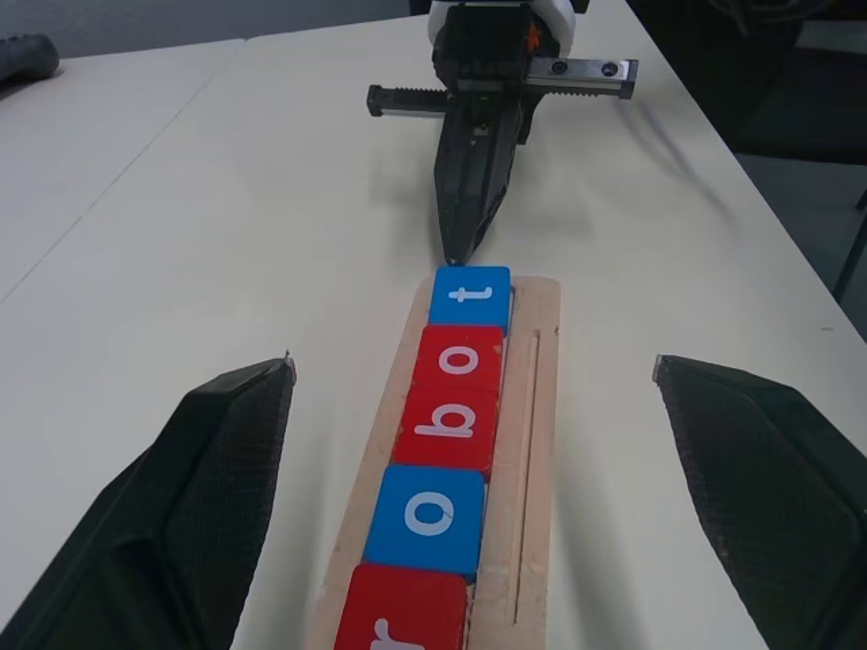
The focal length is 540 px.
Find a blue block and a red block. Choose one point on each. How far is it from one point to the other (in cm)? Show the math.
Blue block: at (428, 513), depth ≈ 12.8 cm
Red block: at (398, 608), depth ≈ 11.1 cm
Offset in the image plane ≈ 1.6 cm
Depth offset = 12.8 - 11.1 = 1.7 cm
Straight-line distance = sqrt(offset in the image plane^2 + depth offset^2) = sqrt(1.6^2 + 1.7^2) = 2.3 cm
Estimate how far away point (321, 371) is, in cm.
20.3
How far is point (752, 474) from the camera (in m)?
0.073
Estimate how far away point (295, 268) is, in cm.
25.3
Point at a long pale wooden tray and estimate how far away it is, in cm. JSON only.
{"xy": [507, 596], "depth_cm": 11.5}
